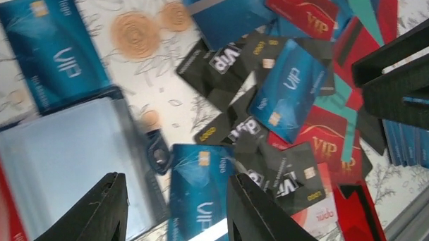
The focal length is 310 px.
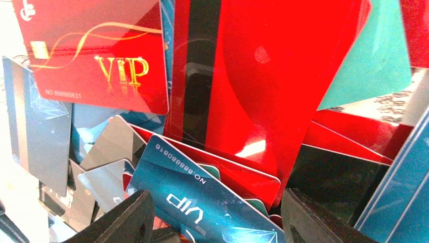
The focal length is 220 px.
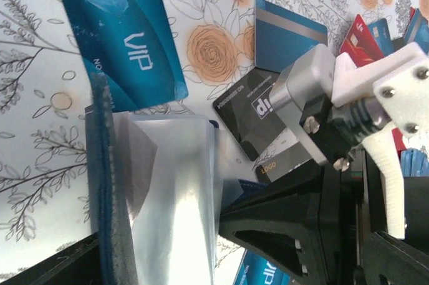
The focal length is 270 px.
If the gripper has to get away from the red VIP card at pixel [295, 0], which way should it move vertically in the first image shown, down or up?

down

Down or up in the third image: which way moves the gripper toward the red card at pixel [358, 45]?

up

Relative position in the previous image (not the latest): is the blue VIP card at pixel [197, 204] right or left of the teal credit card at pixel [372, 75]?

left

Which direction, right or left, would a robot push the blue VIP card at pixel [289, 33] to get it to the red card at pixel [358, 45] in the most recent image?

right

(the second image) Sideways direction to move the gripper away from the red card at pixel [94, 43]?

right

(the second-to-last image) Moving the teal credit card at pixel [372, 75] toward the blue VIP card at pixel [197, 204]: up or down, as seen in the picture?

down

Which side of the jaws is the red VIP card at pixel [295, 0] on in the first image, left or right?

right

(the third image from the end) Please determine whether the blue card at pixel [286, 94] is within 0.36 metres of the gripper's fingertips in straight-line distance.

yes

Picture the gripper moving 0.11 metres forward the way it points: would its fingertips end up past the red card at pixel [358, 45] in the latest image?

no

